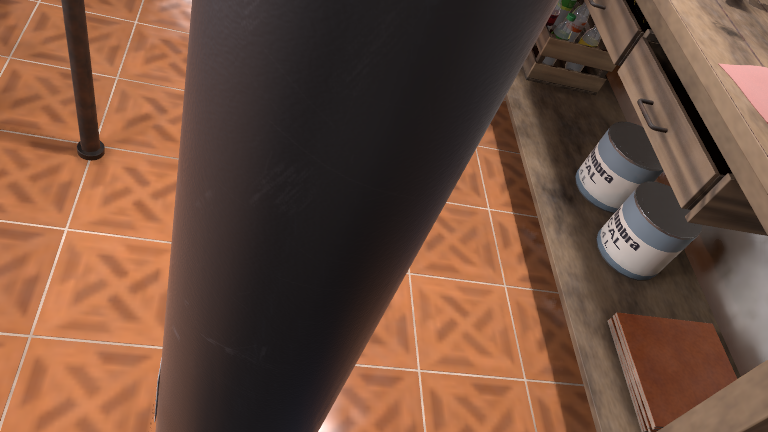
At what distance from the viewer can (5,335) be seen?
1.39 m

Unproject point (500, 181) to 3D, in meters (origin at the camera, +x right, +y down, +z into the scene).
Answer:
(0.399, -0.118, 2.202)

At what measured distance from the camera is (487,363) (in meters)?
1.71

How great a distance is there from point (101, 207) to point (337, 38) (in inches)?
68.76

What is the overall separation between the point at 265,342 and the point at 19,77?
206.5cm

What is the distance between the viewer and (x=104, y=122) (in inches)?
72.88

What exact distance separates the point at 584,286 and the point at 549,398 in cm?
31.2

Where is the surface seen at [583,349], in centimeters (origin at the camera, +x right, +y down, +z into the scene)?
(49.6, 33.2, 159.9)

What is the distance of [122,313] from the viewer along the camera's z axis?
58.94 inches

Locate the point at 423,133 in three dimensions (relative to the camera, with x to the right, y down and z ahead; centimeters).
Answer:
(0.5, -1.1, 8.9)

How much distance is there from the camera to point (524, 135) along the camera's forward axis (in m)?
2.10

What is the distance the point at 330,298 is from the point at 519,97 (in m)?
2.22

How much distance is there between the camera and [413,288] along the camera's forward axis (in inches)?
70.69

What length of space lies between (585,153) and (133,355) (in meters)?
1.51

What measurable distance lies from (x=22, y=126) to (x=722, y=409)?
1.80 m

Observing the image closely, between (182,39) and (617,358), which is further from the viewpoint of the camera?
(182,39)

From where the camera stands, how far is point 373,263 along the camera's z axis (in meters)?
0.11

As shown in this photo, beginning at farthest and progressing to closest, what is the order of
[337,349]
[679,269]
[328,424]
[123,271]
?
[679,269] > [123,271] > [328,424] > [337,349]

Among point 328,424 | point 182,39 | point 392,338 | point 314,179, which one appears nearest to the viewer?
point 314,179

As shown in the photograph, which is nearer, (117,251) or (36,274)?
(36,274)

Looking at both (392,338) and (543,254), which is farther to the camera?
(543,254)

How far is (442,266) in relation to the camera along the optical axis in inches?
73.97

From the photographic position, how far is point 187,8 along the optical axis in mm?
2305
